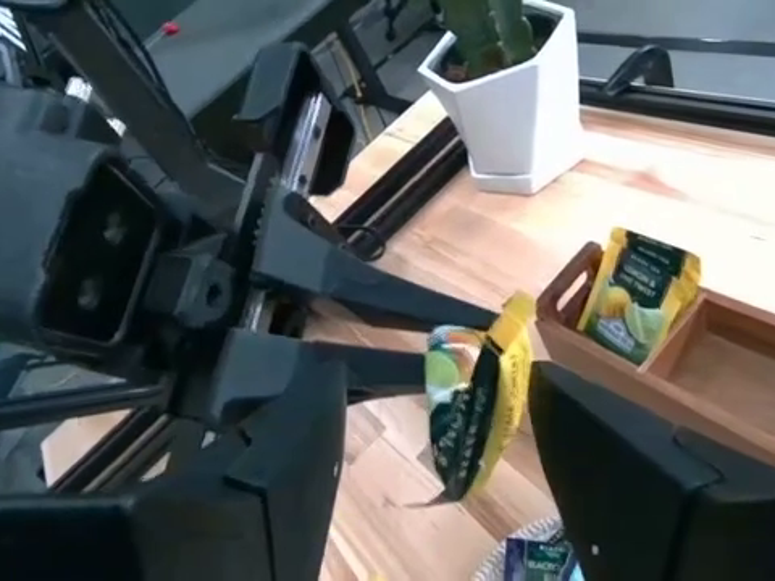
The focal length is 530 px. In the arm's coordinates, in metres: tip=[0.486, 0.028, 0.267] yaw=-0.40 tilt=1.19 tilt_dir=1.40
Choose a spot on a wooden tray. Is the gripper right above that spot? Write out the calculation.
Wooden tray: pixel (751, 380)
Spot straight below the gripper: (477, 416)
Error right in the image ≈ 0.096 m
Error up in the image ≈ 0.128 m
Image right, in the arm's axes = (cos(yaw), sin(yaw)) = (cos(-0.40), sin(-0.40)) = (0.921, -0.389)
Image up, in the arm's axes = (-sin(yaw), cos(yaw)) = (0.389, 0.921)
Move = error right × image right + error up × image up = 0.096 × (0.921, -0.389) + 0.128 × (0.389, 0.921) = (0.138, 0.081) m
New position = tip + move = (0.486, 0.028) + (0.138, 0.081) = (0.624, 0.109) m
Length of the move = √(0.138² + 0.081²) = 0.160 m
Lined up (within 0.02 m)? 0.160 ≥ 0.02, so no
